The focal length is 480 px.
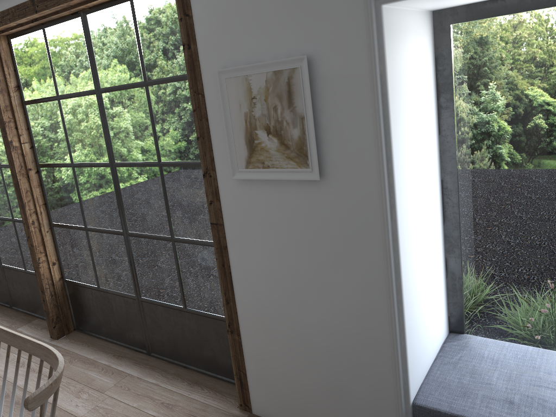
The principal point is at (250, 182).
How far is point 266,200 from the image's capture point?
2054 mm

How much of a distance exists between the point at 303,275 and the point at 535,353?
3.50 feet

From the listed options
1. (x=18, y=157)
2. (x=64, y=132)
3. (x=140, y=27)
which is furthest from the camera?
(x=18, y=157)

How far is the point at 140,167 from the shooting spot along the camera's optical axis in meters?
2.71

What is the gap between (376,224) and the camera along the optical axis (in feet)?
5.84

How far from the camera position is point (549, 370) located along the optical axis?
1.94 metres

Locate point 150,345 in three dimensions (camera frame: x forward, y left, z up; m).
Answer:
(3.08, 0.64, -1.04)

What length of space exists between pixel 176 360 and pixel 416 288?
1665 mm

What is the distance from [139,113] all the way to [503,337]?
2.11m

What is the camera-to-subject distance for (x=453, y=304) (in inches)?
90.3

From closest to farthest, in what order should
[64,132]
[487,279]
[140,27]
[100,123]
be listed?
[487,279]
[140,27]
[100,123]
[64,132]

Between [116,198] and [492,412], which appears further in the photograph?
[116,198]

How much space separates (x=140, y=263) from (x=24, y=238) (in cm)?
134

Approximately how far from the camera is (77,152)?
9.94 feet

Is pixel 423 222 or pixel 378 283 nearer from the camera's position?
pixel 378 283

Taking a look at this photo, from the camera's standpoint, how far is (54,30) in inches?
113

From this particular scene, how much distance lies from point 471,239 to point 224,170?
45.9 inches

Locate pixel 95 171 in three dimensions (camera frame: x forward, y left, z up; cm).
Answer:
(297, 96, 7)

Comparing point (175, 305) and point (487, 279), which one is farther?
point (175, 305)

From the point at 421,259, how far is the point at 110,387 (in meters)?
1.97

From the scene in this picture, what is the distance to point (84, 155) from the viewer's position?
2990 mm

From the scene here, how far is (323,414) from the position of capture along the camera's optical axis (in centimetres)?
217

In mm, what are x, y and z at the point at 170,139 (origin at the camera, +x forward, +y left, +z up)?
(2513, 417, 225)
